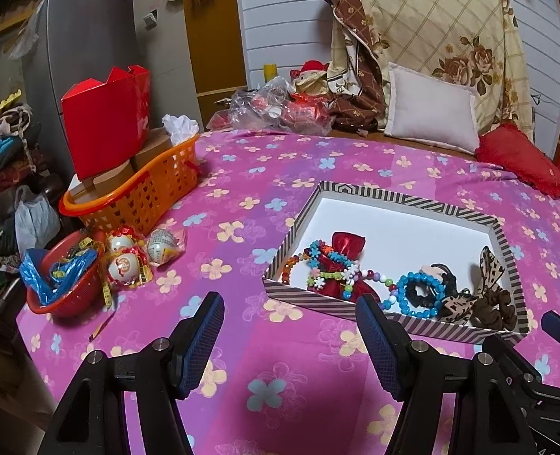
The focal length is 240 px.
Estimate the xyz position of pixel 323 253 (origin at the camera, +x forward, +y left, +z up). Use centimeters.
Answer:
(29.4, -5.3, -3.2)

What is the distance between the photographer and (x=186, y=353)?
0.069 metres

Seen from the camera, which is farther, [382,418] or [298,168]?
[298,168]

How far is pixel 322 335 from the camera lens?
0.783 ft

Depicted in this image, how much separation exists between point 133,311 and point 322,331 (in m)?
0.253

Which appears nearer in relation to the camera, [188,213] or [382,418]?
[382,418]

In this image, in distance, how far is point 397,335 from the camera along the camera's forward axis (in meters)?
0.078

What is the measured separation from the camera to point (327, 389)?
190 mm

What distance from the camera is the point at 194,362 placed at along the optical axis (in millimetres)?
72

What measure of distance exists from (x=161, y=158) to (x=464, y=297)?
0.516 m

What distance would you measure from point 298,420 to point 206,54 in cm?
150.0

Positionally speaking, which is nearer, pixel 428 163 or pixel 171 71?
pixel 428 163

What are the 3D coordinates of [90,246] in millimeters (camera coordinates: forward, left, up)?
(305, 309, -27)

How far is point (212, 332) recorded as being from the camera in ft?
0.309

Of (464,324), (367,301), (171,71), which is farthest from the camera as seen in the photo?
(171,71)

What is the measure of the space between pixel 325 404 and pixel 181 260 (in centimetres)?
28.2

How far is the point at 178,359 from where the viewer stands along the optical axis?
2.62 inches

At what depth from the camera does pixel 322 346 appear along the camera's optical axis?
0.228 meters

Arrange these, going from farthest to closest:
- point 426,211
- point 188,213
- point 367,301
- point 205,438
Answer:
point 188,213 → point 426,211 → point 205,438 → point 367,301

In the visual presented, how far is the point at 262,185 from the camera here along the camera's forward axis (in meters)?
0.502

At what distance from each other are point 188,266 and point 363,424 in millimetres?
302

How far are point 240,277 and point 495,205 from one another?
1.814 ft

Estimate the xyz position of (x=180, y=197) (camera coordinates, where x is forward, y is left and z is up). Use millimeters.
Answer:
(504, 219, 68)
